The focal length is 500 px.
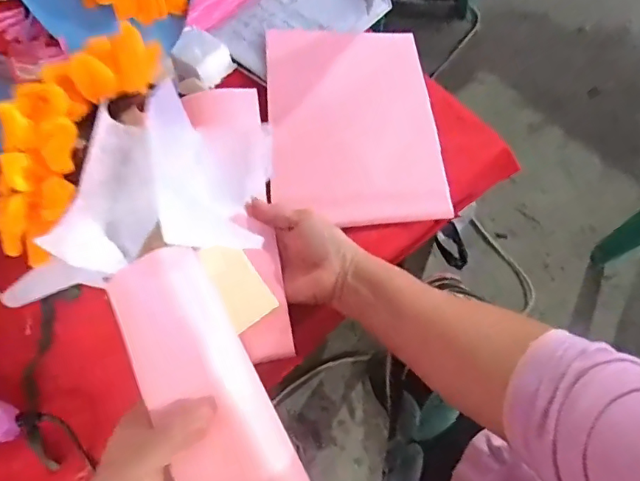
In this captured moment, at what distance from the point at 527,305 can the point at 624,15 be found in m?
0.775

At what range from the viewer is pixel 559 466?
0.960ft

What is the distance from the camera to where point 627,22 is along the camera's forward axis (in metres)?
1.193

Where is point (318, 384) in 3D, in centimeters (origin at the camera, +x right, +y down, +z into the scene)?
(-0.2, 26.6, 93.2)

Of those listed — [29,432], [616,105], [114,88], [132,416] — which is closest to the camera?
[132,416]

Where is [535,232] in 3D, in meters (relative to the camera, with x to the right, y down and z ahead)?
(0.447, -0.018, 1.046)

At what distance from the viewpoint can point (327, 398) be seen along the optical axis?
3.025 feet

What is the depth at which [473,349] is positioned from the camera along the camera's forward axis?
1.129 ft

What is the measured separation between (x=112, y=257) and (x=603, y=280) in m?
0.942

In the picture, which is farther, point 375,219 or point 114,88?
point 375,219

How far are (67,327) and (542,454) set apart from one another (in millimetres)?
399

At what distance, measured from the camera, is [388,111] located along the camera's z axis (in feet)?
1.792

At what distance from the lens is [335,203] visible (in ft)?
1.757

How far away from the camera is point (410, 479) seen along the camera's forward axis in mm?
419

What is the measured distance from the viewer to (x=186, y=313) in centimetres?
31.0

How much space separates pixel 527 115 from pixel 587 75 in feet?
0.714

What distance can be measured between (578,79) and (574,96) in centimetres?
4.2

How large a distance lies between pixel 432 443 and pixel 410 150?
0.288m

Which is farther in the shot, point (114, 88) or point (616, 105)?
point (616, 105)

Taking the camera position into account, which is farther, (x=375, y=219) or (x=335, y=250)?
(x=375, y=219)

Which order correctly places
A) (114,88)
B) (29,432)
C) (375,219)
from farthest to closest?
(375,219) > (29,432) > (114,88)

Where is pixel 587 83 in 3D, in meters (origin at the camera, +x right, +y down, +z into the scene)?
(0.649, -0.381, 1.226)

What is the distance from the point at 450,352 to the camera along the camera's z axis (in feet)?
1.171
